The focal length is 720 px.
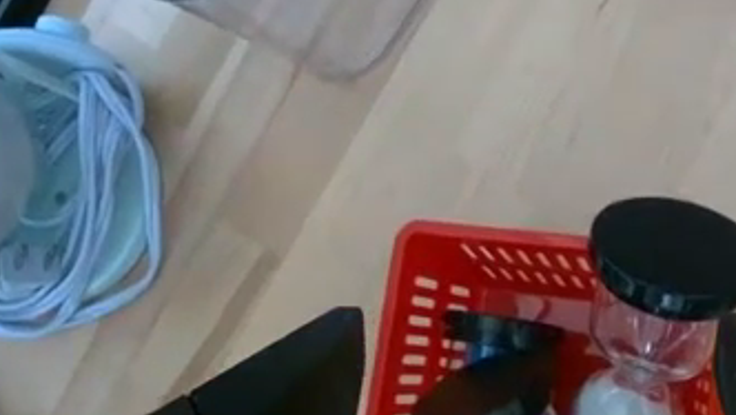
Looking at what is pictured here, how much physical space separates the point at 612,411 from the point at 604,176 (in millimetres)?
101

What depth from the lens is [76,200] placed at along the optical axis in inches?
14.48

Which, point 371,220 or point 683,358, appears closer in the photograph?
point 683,358

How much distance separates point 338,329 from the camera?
0.098 meters

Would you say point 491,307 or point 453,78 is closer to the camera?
point 491,307

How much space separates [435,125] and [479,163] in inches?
1.14

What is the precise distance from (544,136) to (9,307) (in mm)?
276

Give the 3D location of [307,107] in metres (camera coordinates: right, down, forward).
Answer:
(-0.028, -0.048, 0.357)

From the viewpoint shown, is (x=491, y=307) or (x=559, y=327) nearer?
(x=559, y=327)

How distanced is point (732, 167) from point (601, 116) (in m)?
0.056

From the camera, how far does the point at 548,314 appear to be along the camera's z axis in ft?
0.883

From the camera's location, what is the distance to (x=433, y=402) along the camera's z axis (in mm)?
221

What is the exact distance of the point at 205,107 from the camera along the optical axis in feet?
1.272

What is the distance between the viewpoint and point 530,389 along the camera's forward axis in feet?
0.677

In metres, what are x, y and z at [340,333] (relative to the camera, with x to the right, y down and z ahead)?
(-0.003, 0.017, 0.096)

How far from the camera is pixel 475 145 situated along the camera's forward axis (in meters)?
0.310

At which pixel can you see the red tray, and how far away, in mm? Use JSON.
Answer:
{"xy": [420, 287], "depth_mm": 256}

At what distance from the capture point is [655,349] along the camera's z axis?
0.619ft
